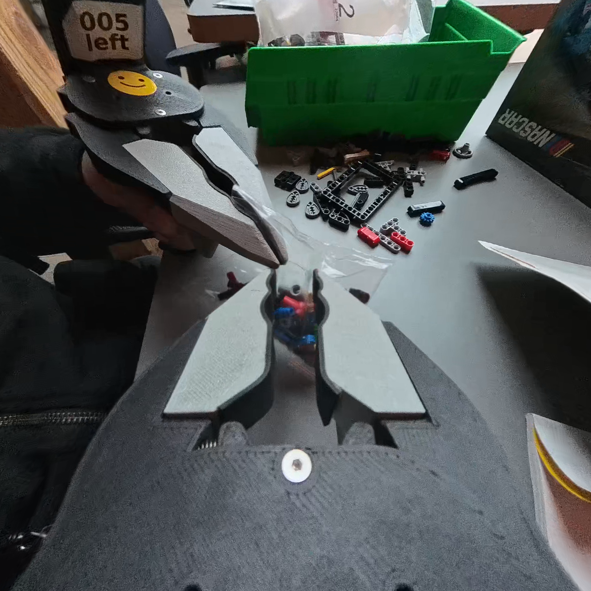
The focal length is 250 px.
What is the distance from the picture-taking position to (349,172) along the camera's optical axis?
0.941 feet

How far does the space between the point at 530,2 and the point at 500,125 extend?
1.146ft

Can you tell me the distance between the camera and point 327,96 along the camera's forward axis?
0.289 m

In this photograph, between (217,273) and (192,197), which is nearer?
(192,197)

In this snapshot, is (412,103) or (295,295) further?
(412,103)

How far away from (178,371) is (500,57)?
1.342 ft

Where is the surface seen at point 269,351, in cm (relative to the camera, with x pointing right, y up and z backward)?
(-0.8, -1.8, -8.1)

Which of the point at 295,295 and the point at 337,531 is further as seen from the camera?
the point at 295,295

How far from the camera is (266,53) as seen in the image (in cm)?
25.3

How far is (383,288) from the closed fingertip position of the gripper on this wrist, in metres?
0.101

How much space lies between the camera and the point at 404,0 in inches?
12.13

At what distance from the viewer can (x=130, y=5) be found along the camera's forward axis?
13.0cm

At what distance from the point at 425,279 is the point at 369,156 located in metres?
0.194

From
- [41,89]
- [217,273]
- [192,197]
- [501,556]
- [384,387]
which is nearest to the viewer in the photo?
[501,556]

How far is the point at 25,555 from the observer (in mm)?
128

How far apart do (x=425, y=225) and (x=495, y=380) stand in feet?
0.511

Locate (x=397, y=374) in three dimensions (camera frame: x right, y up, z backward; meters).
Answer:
(0.030, -0.024, -0.074)

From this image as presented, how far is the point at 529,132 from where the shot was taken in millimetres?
298

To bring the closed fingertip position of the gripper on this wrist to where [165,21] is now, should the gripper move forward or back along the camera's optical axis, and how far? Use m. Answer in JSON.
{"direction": "forward", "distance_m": 0.777}

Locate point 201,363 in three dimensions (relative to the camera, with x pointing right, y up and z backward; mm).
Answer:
(-29, -21, -77)

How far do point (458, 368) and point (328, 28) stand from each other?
402 millimetres

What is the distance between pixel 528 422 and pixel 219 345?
7.86 inches

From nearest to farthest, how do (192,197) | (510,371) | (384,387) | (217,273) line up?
(384,387) → (192,197) → (510,371) → (217,273)

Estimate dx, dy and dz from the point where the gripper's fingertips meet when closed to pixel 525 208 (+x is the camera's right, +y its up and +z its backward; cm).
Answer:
(24.9, 8.0, -11.5)

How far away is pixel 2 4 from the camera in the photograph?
473 mm

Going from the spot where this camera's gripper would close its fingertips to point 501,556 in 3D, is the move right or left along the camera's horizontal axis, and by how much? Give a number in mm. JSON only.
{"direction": "right", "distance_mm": 33}

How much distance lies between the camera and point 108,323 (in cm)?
21.2
